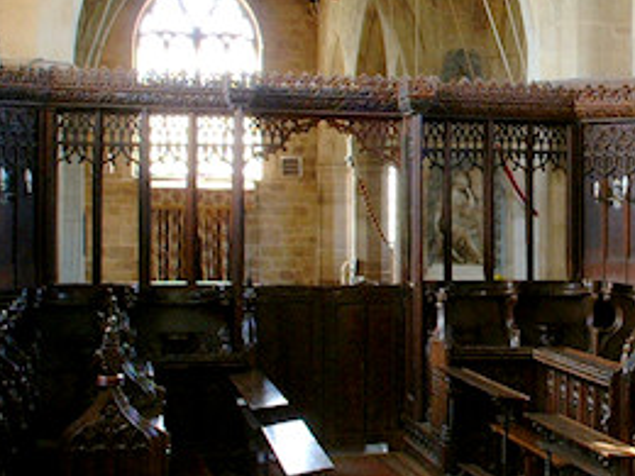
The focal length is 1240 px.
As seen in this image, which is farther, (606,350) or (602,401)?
(606,350)

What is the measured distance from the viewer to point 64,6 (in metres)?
10.3

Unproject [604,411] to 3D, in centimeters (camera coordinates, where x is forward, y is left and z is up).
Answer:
(704, -163, -98)

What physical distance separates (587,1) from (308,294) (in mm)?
3831

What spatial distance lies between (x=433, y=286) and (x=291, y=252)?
12.3 meters

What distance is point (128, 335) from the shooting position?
7376 millimetres

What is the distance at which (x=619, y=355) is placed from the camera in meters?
8.79

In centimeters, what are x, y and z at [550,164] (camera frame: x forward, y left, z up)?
(942, -179, 56)

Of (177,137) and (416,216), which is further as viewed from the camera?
(177,137)

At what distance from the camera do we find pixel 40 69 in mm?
8588

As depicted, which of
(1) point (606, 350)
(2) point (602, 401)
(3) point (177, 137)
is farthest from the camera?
(3) point (177, 137)

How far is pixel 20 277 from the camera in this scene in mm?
8325

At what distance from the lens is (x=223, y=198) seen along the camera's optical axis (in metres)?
21.1

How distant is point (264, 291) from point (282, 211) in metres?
12.2

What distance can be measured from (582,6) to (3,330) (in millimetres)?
6200

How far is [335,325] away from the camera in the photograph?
9.21 meters

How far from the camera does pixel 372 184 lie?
1868cm

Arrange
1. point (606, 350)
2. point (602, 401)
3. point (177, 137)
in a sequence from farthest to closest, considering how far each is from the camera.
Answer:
point (177, 137), point (606, 350), point (602, 401)

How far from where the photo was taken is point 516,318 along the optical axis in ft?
30.2

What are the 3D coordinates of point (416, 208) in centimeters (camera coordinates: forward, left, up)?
(902, -72, 22)

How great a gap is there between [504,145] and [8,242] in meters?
3.67

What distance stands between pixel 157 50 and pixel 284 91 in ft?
41.7
